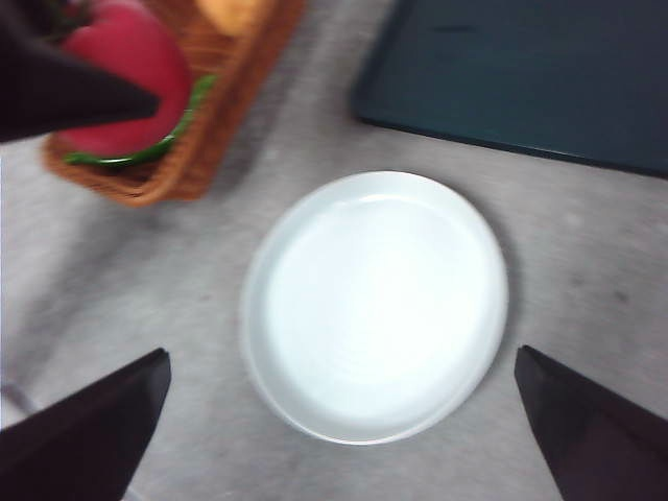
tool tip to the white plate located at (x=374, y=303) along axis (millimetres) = 184
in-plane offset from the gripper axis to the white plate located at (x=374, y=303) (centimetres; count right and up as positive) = (+2.1, -8.0)
